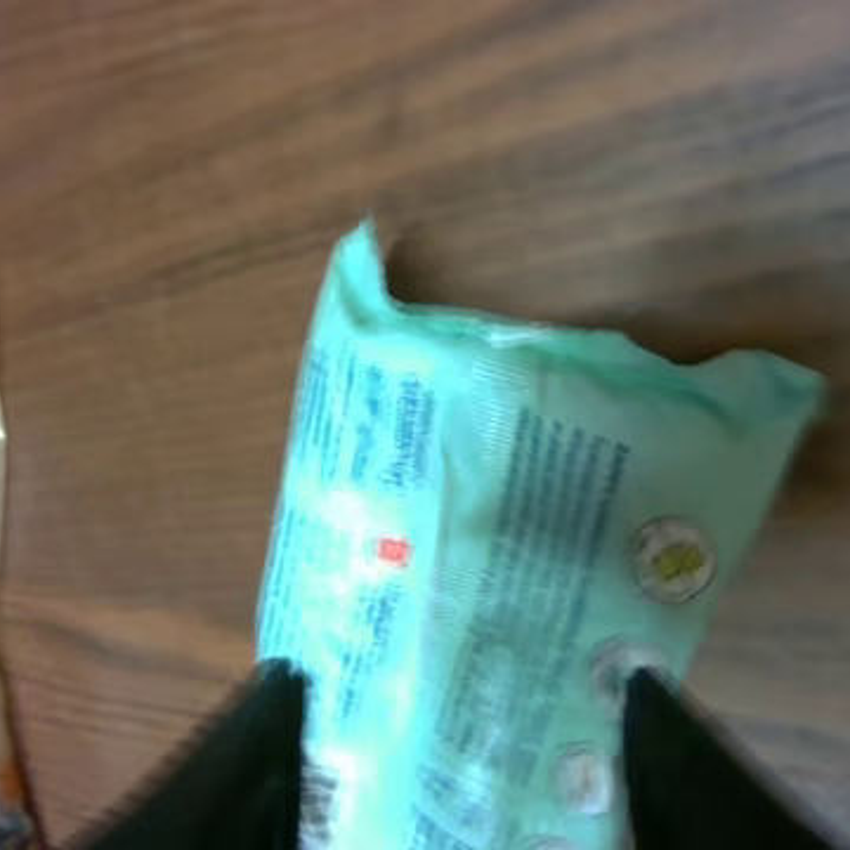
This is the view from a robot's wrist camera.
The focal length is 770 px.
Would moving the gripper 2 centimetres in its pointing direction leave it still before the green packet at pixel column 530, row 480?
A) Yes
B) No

A) Yes

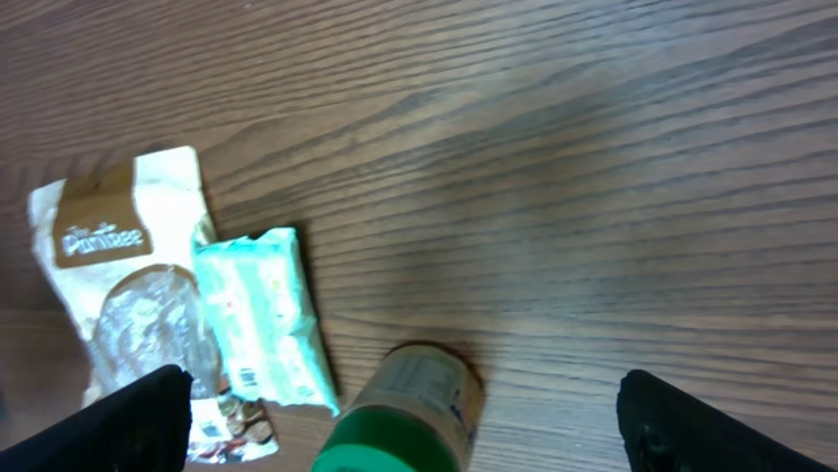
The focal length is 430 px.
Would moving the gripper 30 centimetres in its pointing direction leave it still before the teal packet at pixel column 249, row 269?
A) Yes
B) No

B) No

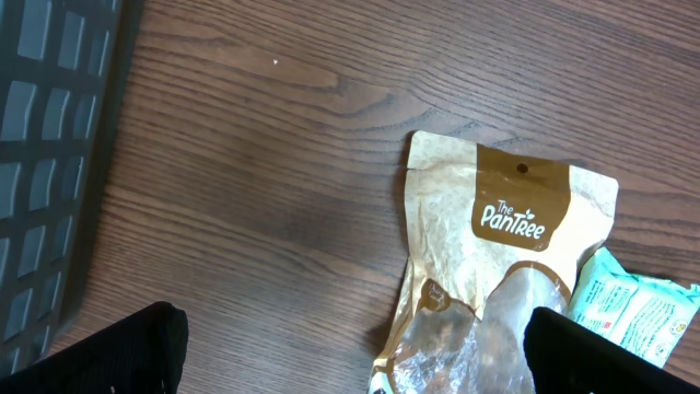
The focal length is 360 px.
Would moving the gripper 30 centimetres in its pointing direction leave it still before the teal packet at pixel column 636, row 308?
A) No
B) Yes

A) No

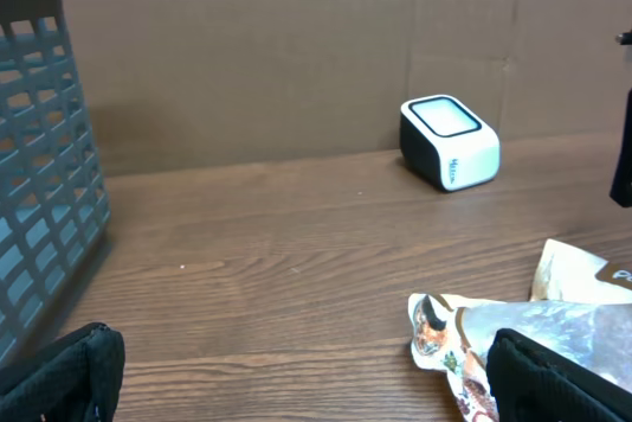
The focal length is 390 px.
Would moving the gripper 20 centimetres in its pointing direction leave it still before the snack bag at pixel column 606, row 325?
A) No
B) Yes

A) No

